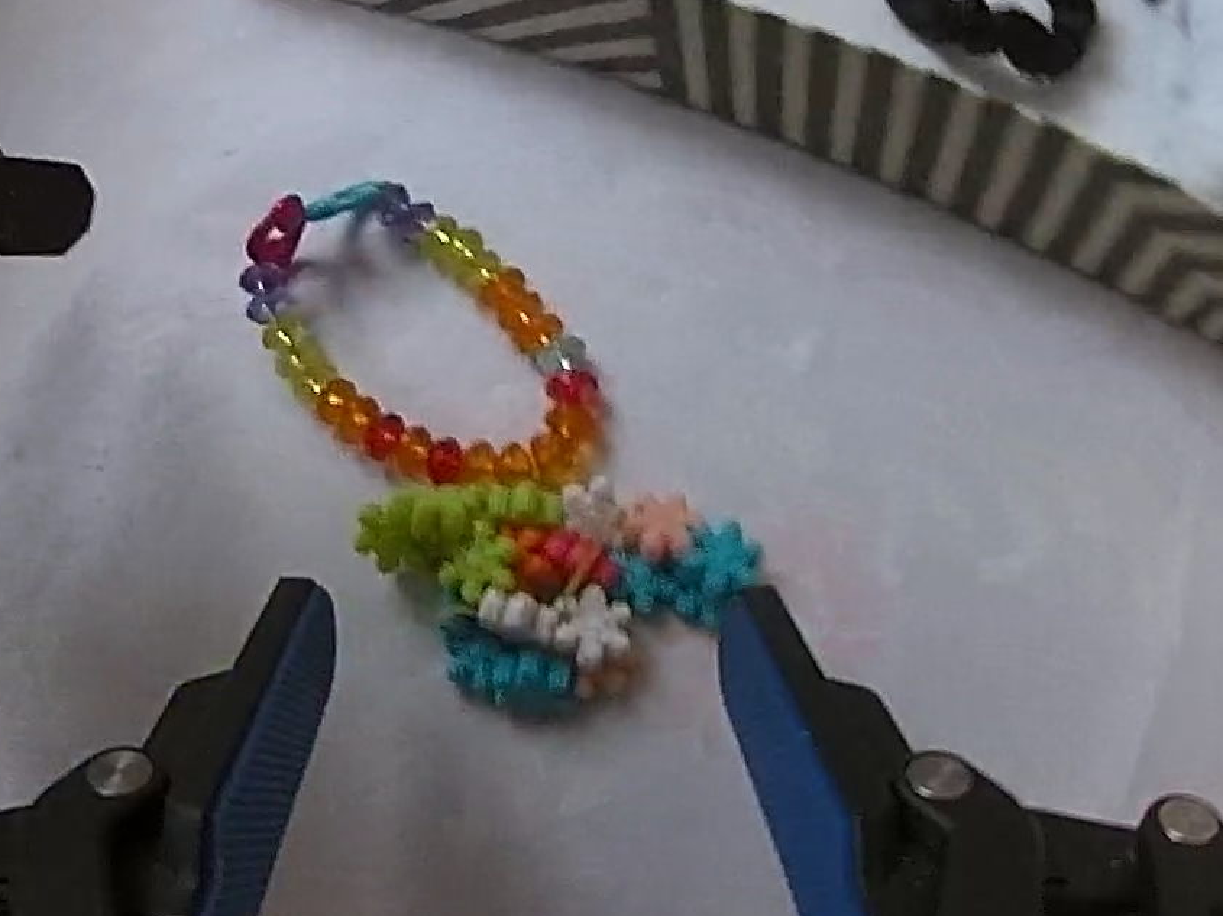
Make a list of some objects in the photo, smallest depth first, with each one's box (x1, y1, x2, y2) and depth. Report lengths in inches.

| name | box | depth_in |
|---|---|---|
| colorful flower bead bracelet | [356, 476, 761, 716] | 5.4 |
| colorful flower bead bracelet | [239, 181, 604, 486] | 6.1 |

